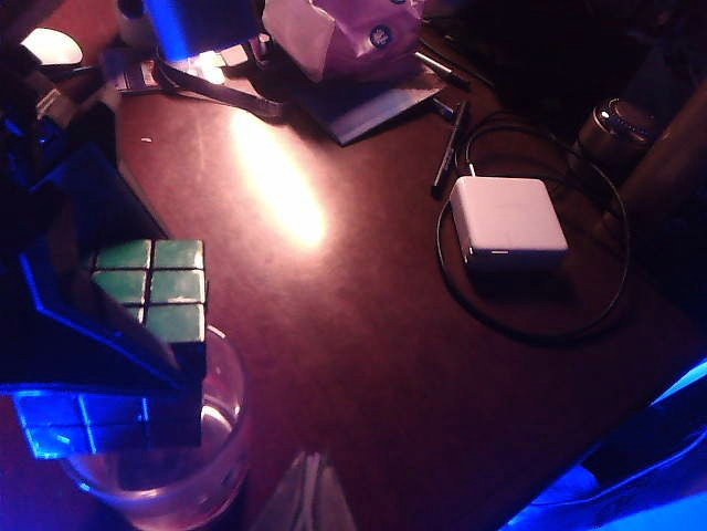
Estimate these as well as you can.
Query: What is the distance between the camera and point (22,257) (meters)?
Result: about 0.119 meters
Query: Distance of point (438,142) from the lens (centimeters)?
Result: about 49.2 centimeters
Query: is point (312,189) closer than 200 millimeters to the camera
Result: no
